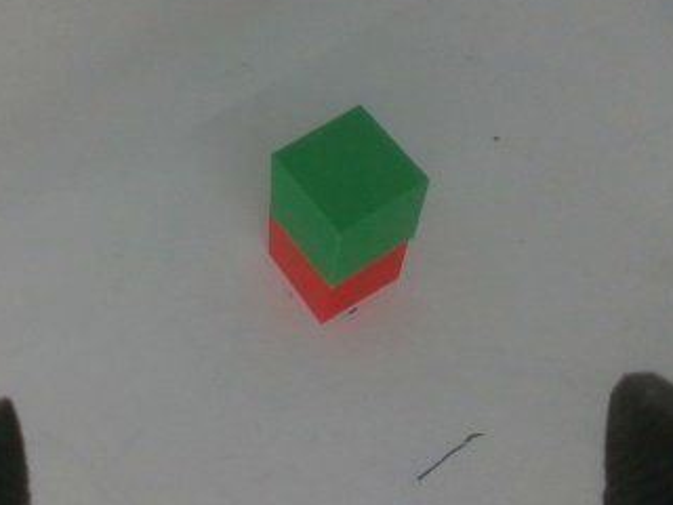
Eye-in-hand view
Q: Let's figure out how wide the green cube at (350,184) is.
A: The green cube at (350,184): about 64 mm.
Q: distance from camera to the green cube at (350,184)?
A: That's 404 mm.
